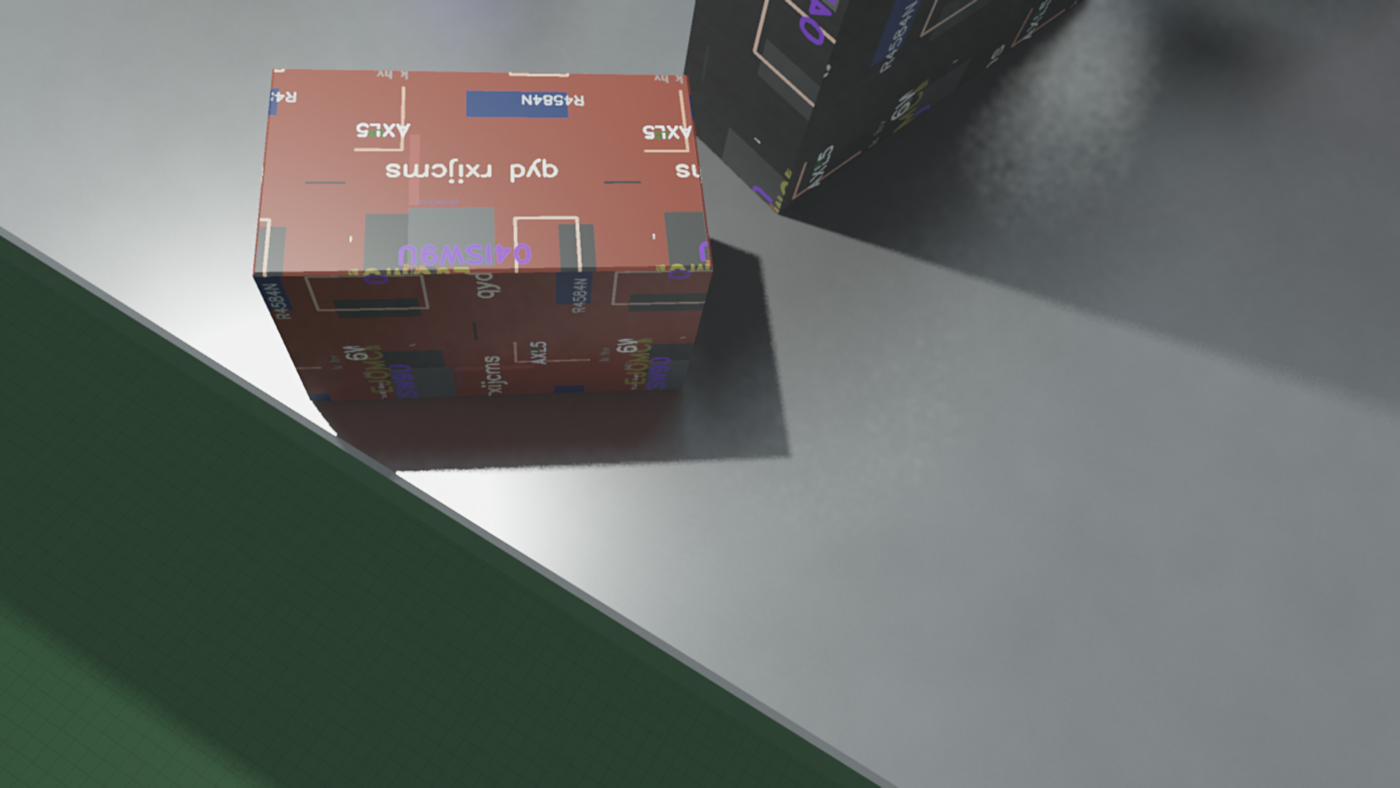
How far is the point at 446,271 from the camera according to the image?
0.261 metres

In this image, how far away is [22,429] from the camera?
121.2 centimetres

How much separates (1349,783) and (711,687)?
192mm

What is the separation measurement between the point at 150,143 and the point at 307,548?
3.033 ft

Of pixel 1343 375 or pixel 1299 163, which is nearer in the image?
pixel 1343 375

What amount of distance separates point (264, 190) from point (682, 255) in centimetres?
10.8

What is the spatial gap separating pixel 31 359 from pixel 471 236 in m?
1.239

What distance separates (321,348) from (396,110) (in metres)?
0.069

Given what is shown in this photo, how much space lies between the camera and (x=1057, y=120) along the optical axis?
0.411 meters

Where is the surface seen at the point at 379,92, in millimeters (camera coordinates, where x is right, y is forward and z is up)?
(-88, 283, 82)

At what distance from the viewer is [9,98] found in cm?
35.1

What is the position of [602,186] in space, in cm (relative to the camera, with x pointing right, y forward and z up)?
(-2.6, 27.8, 5.6)

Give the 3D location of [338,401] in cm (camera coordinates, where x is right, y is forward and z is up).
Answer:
(-11.1, 31.8, -0.2)

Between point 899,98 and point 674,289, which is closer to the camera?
point 674,289

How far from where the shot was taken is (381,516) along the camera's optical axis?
122.3 centimetres

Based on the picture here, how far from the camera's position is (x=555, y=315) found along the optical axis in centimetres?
28.5

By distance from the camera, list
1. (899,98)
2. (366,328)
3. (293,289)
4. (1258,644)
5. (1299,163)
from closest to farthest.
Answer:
(293,289) → (366,328) → (1258,644) → (899,98) → (1299,163)

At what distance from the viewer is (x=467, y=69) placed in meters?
0.383

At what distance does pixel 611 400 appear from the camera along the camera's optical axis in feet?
1.084

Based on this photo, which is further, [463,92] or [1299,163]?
[1299,163]

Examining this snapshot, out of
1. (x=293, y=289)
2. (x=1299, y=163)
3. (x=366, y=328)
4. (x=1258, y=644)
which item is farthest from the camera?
(x=1299, y=163)

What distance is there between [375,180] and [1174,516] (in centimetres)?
26.8

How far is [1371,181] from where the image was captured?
41.9cm
